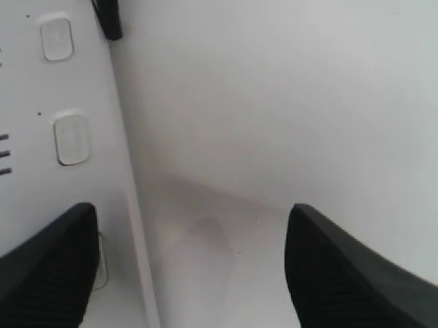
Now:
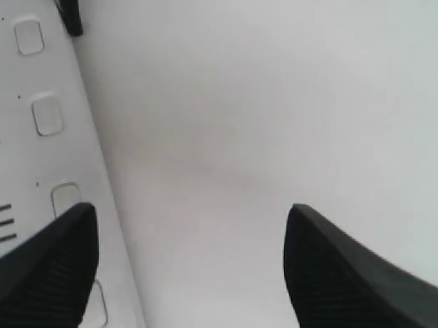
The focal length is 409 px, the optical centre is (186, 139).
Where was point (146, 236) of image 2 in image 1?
[184, 296]
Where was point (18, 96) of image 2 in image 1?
[38, 113]
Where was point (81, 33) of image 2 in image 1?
[120, 37]
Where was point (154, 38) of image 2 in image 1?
[207, 46]
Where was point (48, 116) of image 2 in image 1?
[73, 139]
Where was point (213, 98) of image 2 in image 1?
[277, 124]
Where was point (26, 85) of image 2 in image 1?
[49, 99]
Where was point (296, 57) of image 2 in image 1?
[386, 77]
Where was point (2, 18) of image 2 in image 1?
[27, 15]
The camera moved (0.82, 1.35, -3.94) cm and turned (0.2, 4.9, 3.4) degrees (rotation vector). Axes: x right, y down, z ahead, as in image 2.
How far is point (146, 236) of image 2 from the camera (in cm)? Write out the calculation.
In image 1: (184, 296)
Lens distortion: small
Corrected for the turn = (184, 296) rotated by (-0.2, -4.9, -3.4) degrees = (158, 299)
Shift in y = 299 - 236 = 63 px
Pixels from centre = 299 - 139 = 160 px
Depth = (focal length * move down - pixels from centre * move ahead) / shift = (409 * 1.35 - 160 * (-3.94)) / 63 = (552.15 - (-630.4)) / 63 = 1182.55 / 63 = 18.8 cm
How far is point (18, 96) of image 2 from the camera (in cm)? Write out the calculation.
In image 1: (38, 113)
Lens distortion: small
Corrected for the turn = (38, 113) rotated by (-0.2, -4.9, -3.4) degrees = (-4, 124)
Shift in y = 124 - 96 = 28 px
Pixels from centre = 124 - 139 = -15 px
Depth = (focal length * move down - pixels from centre * move ahead) / shift = (409 * 1.35 - (-15) * (-3.94)) / 28 = (552.15 - 59.1) / 28 = 493.05 / 28 = 17.6 cm
